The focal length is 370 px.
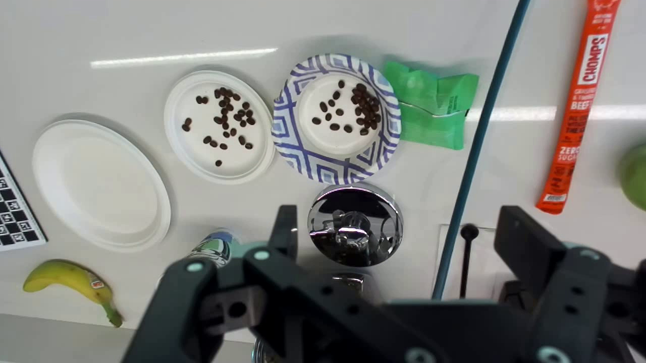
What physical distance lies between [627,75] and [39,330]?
99.9cm

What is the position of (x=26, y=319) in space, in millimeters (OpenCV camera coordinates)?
(-599, 275, 742)

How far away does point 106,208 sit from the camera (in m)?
0.58

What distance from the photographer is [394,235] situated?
0.48 m

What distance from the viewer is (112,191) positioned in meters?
0.56

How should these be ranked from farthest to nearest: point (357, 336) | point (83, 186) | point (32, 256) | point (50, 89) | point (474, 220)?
point (32, 256) → point (83, 186) → point (50, 89) → point (474, 220) → point (357, 336)

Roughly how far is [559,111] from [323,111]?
25.3 centimetres

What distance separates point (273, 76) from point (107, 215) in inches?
14.33

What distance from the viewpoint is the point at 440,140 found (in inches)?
16.14

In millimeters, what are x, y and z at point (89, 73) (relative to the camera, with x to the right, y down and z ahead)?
(-310, -144, 487)

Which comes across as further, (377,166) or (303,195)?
(303,195)

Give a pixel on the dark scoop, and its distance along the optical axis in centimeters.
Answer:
(467, 257), 48.7 centimeters

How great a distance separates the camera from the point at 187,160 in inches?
19.64

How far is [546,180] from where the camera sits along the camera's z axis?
1.394 ft

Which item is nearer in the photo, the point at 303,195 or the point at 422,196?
the point at 422,196

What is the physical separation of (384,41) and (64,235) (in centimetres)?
60.1

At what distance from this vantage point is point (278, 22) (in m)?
0.41

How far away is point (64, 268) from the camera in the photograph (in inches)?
24.95
